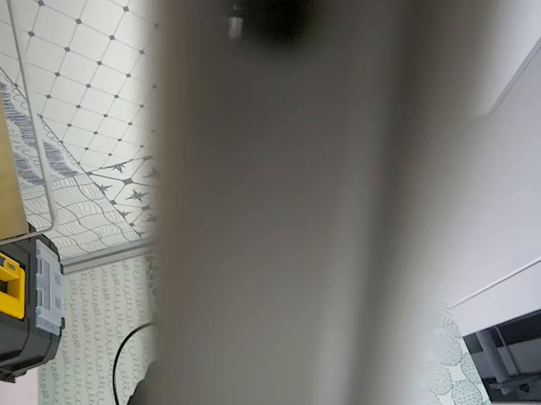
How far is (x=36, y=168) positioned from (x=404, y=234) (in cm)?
74.1

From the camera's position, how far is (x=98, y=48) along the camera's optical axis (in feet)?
1.642

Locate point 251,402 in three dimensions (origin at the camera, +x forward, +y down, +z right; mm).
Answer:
(70, 29, -4)

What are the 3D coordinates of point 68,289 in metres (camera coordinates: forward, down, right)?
(1.070, 0.209, -0.523)

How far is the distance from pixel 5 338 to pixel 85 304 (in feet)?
1.765

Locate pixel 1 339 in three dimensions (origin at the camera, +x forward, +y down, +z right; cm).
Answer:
(53.3, 16.7, -35.1)

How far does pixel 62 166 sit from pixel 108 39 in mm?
287

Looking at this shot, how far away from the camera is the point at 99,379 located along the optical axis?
3.265ft

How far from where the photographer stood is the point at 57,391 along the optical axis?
98.6 cm

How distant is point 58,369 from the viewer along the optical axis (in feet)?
3.295

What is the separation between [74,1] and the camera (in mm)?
434

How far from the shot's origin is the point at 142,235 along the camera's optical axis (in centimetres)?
106.1

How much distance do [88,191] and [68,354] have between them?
0.451 m

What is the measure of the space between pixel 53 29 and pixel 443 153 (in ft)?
1.677

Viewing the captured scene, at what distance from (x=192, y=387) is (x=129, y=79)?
558mm

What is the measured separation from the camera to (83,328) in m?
1.038

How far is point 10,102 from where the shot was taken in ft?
1.742

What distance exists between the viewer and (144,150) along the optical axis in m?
0.725
